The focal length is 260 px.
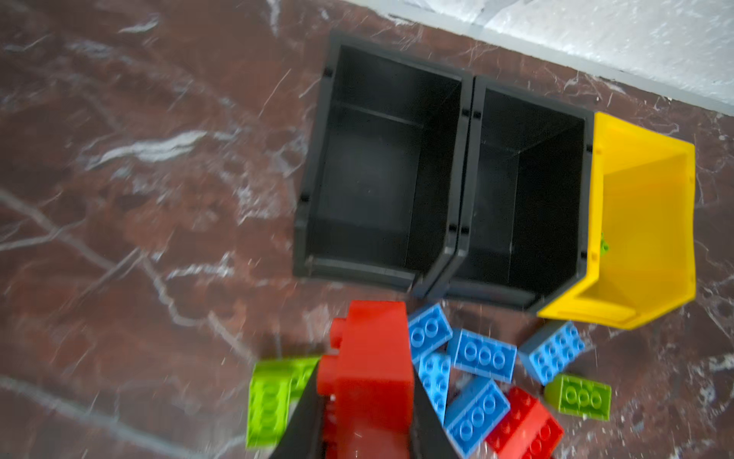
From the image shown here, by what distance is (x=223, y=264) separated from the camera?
238 millimetres

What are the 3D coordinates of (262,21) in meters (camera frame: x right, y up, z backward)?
(-0.105, 0.199, -0.264)

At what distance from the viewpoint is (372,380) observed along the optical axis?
0.062m

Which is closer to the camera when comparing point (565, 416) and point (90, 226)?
point (90, 226)

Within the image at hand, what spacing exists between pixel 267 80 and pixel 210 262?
0.176 metres

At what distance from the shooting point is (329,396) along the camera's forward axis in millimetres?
75

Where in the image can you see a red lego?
(369, 370)

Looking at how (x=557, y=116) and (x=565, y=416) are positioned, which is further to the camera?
(x=565, y=416)

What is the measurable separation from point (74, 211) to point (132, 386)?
0.486 feet

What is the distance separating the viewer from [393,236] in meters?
0.266

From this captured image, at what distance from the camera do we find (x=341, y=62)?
0.206 metres

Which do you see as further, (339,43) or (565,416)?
(565,416)

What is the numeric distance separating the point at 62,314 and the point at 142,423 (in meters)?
0.108

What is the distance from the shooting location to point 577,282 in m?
0.224

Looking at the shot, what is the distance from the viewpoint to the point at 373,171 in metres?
0.267

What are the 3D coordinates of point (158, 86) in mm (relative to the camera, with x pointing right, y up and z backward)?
(-194, 125, -241)

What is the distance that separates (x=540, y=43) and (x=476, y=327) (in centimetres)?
36.1

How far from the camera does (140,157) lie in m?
0.233
